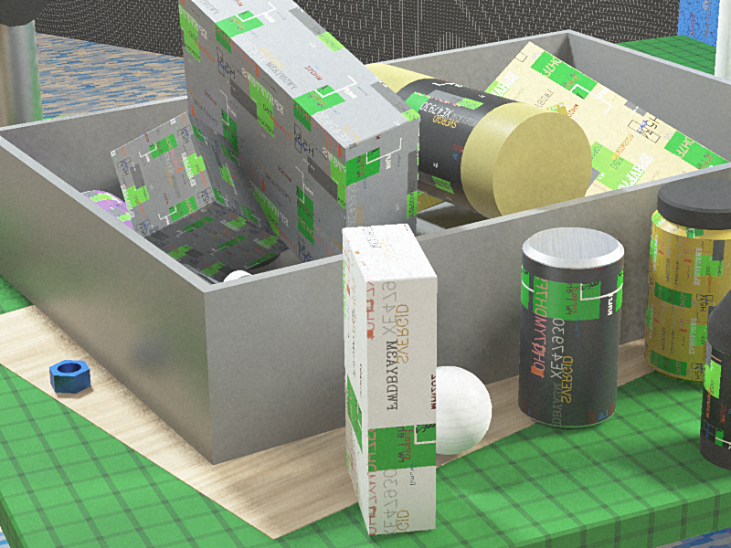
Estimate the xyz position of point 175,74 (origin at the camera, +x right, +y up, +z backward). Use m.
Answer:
(-0.499, 0.526, -4.323)

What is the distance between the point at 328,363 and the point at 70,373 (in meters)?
0.20

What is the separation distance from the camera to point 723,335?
39.84 inches

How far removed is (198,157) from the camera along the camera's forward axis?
1.17 metres

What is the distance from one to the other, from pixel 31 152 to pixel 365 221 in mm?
349

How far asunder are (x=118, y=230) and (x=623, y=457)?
1.204 feet

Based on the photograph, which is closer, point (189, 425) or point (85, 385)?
point (189, 425)

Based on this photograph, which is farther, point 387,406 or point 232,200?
point 232,200

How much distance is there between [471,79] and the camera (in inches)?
61.22

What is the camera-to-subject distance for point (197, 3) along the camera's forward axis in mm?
1191

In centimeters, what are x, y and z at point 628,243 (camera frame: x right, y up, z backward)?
(18.9, 2.2, -118.4)

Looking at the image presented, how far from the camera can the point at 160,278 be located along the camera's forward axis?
3.476 ft

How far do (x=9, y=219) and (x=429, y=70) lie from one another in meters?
0.43

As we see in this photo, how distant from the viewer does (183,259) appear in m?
1.22

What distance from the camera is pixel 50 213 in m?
1.22

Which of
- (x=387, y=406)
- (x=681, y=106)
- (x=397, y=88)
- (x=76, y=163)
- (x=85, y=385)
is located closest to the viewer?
(x=387, y=406)

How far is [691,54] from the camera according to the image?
198.8 cm
